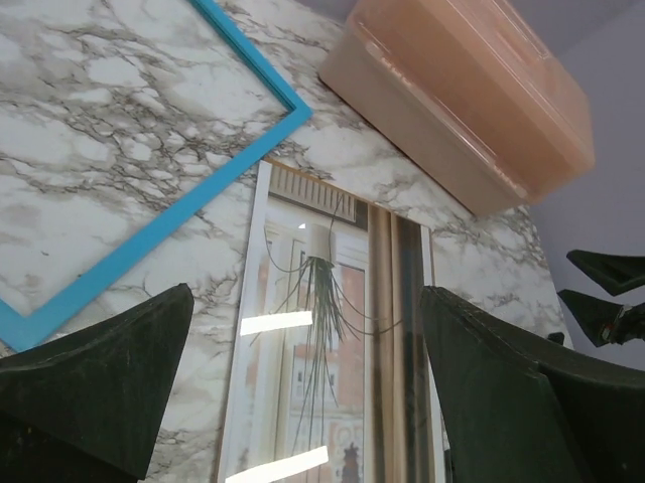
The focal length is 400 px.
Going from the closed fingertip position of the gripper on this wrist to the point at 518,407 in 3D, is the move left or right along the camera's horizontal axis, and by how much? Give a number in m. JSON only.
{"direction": "right", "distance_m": 0.044}

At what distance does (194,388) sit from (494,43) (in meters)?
0.563

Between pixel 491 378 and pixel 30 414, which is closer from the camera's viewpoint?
pixel 30 414

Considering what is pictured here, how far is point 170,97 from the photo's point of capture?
45.9 cm

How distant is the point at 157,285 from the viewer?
1.248 ft

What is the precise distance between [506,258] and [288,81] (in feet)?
1.694

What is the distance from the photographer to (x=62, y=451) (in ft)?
0.246

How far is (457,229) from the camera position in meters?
0.697

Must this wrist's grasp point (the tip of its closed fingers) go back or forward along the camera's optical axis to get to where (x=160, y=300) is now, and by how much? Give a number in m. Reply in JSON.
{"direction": "back", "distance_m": 0.026}

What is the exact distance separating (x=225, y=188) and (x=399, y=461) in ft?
1.255

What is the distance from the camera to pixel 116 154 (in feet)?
1.313

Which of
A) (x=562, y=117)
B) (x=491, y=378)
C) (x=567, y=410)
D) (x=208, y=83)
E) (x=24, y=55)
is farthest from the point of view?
(x=562, y=117)

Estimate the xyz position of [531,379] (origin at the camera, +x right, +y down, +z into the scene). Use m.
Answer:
(0.038, 0.024, 0.071)

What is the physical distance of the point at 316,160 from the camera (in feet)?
1.838

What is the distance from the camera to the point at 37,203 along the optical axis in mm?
346

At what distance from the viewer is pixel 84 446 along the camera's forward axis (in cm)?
8.1

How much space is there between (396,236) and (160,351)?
0.500 m

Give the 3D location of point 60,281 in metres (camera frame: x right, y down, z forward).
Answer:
(-0.227, 0.030, 0.336)

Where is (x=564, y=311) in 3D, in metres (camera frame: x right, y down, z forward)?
(0.502, 0.136, 0.818)

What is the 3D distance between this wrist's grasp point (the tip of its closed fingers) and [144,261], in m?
0.287

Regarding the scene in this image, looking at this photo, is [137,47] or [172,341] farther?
[137,47]

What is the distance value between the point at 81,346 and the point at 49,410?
0.060ft

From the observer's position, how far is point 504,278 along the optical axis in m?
0.731

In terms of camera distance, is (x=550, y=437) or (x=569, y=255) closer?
(x=550, y=437)

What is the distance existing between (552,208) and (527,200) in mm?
278

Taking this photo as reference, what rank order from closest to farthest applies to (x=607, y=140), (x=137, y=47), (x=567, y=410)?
1. (x=567, y=410)
2. (x=137, y=47)
3. (x=607, y=140)

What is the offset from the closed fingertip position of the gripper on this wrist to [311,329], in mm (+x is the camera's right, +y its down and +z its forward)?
(-9, 78, 308)
